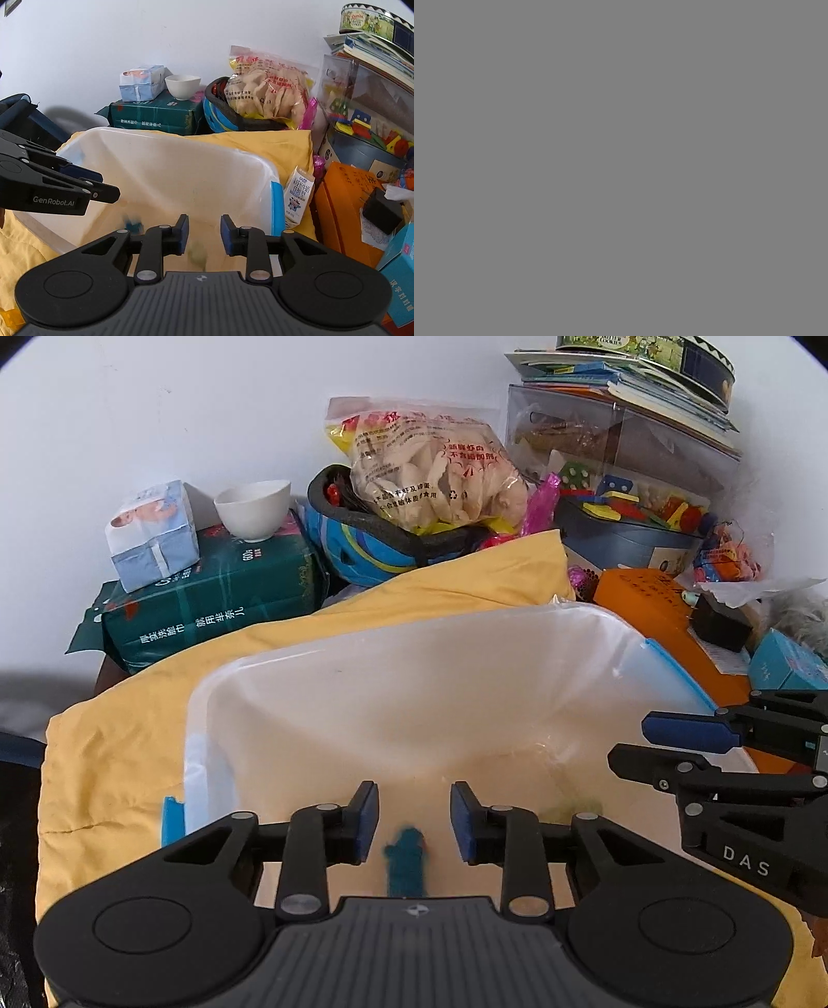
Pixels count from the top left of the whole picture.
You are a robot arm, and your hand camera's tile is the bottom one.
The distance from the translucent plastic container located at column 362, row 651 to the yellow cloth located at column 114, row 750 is 0.253 m.
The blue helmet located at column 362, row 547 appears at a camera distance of 0.412 m.
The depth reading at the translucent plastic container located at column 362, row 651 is 0.202 m.
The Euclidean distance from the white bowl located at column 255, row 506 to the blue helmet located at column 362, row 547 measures 0.137 m.
